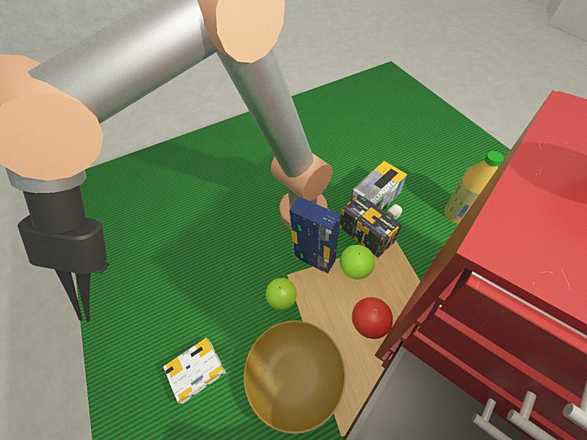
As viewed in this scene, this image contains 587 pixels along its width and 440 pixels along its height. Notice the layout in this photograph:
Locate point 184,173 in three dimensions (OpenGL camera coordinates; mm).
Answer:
(-321, 137, -913)

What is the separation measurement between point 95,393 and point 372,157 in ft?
2.82

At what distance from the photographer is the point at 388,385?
1.608ft

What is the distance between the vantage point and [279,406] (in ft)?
1.83

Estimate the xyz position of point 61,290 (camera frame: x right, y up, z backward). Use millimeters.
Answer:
(-1099, -332, -1468)

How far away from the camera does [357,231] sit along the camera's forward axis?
0.72m

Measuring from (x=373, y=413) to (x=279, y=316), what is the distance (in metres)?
0.26

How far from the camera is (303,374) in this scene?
0.59m

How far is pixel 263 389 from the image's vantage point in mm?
574

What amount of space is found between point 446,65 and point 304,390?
255.5 centimetres

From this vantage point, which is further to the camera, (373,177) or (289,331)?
(373,177)

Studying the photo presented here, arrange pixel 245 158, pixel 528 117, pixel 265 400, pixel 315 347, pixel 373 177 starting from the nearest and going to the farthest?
pixel 265 400 → pixel 315 347 → pixel 373 177 → pixel 245 158 → pixel 528 117

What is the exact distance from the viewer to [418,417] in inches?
18.28

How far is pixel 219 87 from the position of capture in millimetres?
2333

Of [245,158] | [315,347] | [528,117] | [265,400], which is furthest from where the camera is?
[528,117]

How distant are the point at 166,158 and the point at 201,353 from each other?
60.7 centimetres

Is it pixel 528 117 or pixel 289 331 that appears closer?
pixel 289 331

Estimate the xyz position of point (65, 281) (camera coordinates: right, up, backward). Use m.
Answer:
(-0.324, -0.087, -0.441)

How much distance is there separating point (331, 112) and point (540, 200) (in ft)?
2.73

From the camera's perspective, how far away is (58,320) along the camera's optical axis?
138.6cm

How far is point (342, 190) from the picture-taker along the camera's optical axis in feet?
2.77

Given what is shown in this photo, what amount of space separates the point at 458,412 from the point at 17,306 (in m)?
1.81

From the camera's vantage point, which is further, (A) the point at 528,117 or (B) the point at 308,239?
(A) the point at 528,117
